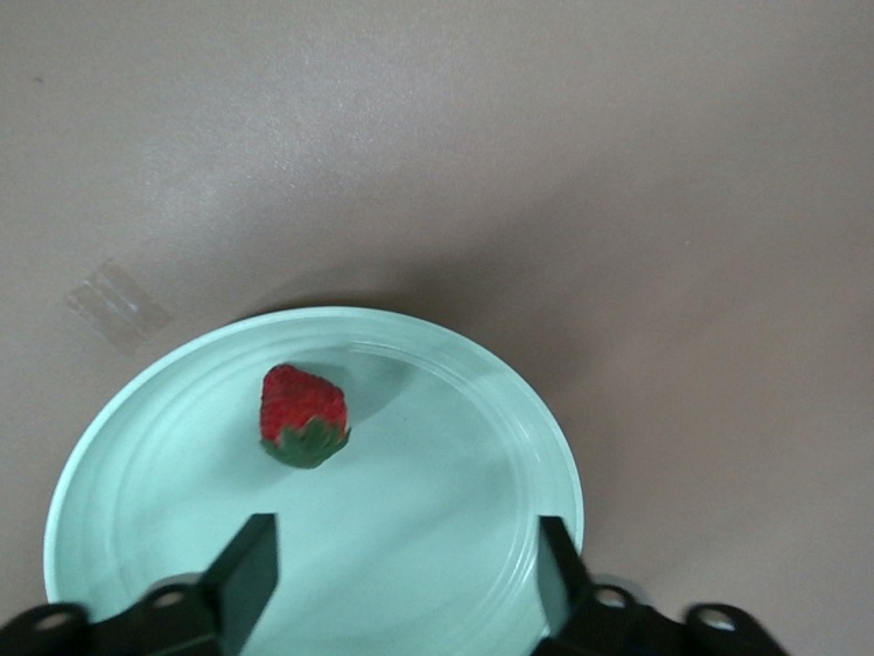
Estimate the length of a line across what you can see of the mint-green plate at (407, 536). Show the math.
Real size ≈ 18.5 cm
Edge pixels: (59, 481), (578, 481)
Size in the image = 578 − 59 = 519 px
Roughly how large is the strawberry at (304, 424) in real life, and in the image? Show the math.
Real size ≈ 3.3 cm
Edge pixels: (301, 466), (308, 373)
Size in the image = √((308 − 301)² + (466 − 373)²) = 93 px
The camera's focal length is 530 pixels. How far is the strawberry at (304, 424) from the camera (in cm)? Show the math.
Distance from the camera = focal length × real size / size in the image = 530 × 3.3 / 93 = 18.8 cm
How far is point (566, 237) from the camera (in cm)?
21.4
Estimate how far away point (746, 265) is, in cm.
23.2
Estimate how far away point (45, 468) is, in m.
0.199
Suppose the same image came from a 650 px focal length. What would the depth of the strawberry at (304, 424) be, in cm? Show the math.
Distance from the camera = focal length × real size / size in the image = 650 × 3.3 / 93 = 23.1 cm
